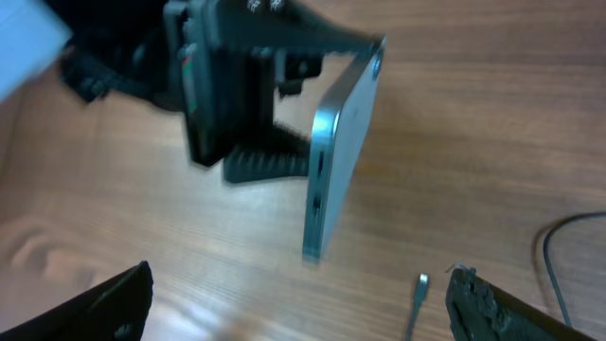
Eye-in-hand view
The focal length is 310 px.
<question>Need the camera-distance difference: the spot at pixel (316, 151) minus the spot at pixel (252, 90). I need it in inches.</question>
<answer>Approx. -4.4 inches.</answer>
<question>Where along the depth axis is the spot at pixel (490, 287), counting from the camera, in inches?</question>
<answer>Approx. 3.0 inches.</answer>
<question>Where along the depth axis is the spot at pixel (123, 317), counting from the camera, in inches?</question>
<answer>Approx. 3.2 inches.</answer>
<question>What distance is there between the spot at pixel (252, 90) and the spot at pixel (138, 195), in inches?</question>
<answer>Approx. 16.3 inches.</answer>
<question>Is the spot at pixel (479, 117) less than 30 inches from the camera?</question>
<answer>Yes.</answer>
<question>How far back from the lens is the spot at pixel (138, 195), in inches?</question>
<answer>Approx. 20.5 inches.</answer>
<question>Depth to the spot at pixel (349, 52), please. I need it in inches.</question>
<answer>Approx. 5.7 inches.</answer>
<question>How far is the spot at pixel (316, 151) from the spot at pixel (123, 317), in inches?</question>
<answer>Approx. 2.7 inches.</answer>
